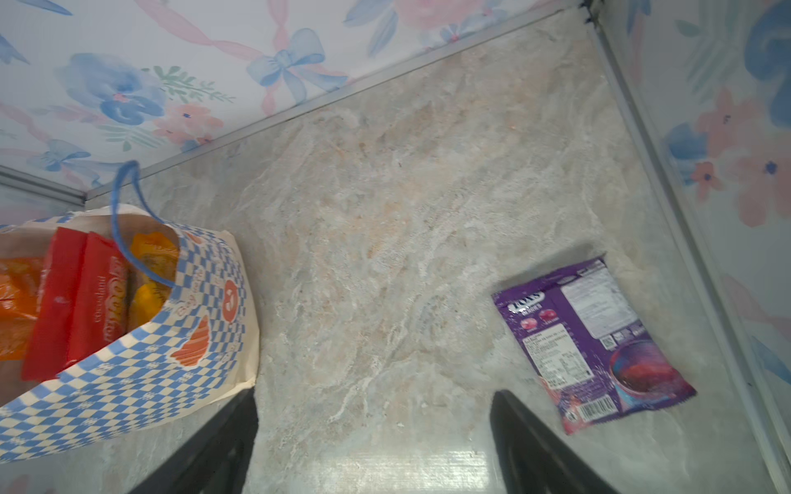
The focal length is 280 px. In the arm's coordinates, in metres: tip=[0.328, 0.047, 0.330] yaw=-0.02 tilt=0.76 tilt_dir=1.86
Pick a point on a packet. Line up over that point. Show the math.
Packet: at (152, 248)
Where the gripper would land: (443, 344)
Error right in the picture ≈ -0.338 m
Error up in the picture ≈ 0.110 m
Picture right, in the arm's axes = (cos(yaw), sin(yaw)) = (cos(-0.02), sin(-0.02)) = (1.000, -0.020)
Picture up, in the arm's axes = (-sin(yaw), cos(yaw)) = (0.020, 1.000)
Move = error right × picture right + error up × picture up = -0.338 × (1.000, -0.020) + 0.110 × (0.020, 1.000) = (-0.336, 0.117) m
Goal = tip + move = (0.328, 0.047) + (-0.336, 0.117) = (-0.008, 0.164) m
Distance to move = √((-0.336)² + 0.117²) = 0.356 m
Lined up before the move (within 0.02 m)? 0.356 ≥ 0.02, so no
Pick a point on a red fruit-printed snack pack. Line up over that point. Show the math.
Red fruit-printed snack pack: at (100, 306)
Where the gripper would land: (443, 344)
Error right in the picture ≈ -0.325 m
Error up in the picture ≈ 0.041 m
Picture right, in the arm's axes = (cos(yaw), sin(yaw)) = (cos(-0.02), sin(-0.02)) = (1.000, -0.020)
Picture up, in the arm's axes = (-sin(yaw), cos(yaw)) = (0.020, 1.000)
Move = error right × picture right + error up × picture up = -0.325 × (1.000, -0.020) + 0.041 × (0.020, 1.000) = (-0.324, 0.048) m
Goal = tip + move = (0.328, 0.047) + (-0.324, 0.048) = (0.004, 0.095) m
Distance to move = √((-0.324)² + 0.048²) = 0.328 m
Lined up before the move (within 0.02 m)? 0.328 ≥ 0.02, so no
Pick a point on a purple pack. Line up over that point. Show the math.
Purple pack: at (602, 367)
Where the gripper would land: (443, 344)
Error right in the picture ≈ 0.174 m
Error up in the picture ≈ -0.018 m
Picture right, in the arm's axes = (cos(yaw), sin(yaw)) = (cos(-0.02), sin(-0.02)) = (1.000, -0.020)
Picture up, in the arm's axes = (-sin(yaw), cos(yaw)) = (0.020, 1.000)
Move = error right × picture right + error up × picture up = 0.174 × (1.000, -0.020) + (-0.018) × (0.020, 1.000) = (0.174, -0.021) m
Goal = tip + move = (0.328, 0.047) + (0.174, -0.021) = (0.502, 0.026) m
Distance to move = √(0.174² + (-0.021)²) = 0.175 m
Lined up before the move (within 0.02 m)? 0.175 ≥ 0.02, so no
